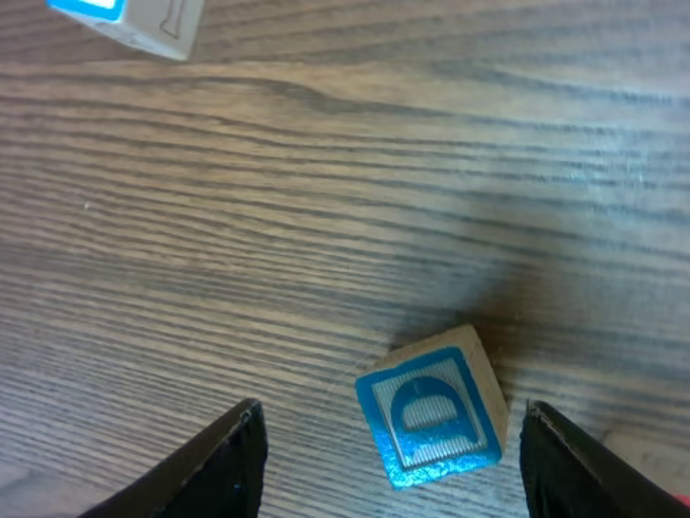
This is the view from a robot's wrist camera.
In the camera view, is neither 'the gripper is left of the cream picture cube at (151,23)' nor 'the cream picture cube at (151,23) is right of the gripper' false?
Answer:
no
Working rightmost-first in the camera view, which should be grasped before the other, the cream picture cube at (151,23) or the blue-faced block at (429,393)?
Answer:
the blue-faced block
